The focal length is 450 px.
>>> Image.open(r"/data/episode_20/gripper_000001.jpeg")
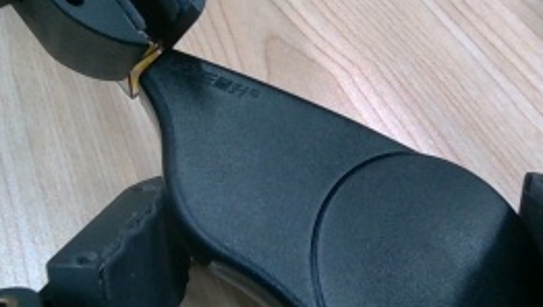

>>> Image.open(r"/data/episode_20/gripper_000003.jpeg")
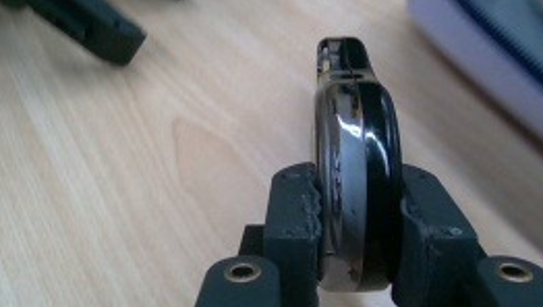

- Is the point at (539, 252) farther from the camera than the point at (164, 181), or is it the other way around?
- The point at (164, 181)
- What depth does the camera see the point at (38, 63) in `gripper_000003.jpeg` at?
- 216 mm
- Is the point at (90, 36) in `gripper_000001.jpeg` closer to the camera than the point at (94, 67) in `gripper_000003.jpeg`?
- Yes
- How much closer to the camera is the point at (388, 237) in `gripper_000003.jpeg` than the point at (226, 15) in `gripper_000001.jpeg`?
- 62 mm
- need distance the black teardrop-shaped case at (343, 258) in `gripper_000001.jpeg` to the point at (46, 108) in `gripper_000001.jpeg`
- 102 mm
